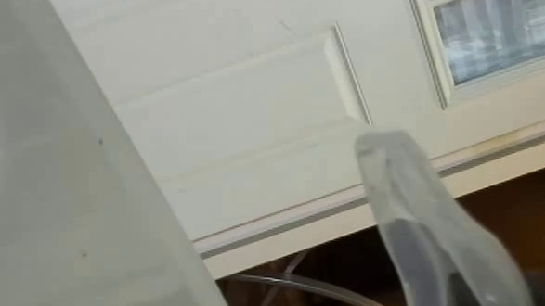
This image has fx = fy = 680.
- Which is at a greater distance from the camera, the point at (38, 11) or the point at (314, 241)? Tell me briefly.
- Looks like the point at (314, 241).
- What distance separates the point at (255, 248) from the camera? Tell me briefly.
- Somewhere near 1.59 m.
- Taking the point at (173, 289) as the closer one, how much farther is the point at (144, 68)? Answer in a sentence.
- The point at (144, 68) is farther by 1.20 m.
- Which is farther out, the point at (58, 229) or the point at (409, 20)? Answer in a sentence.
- The point at (409, 20) is the farther one.
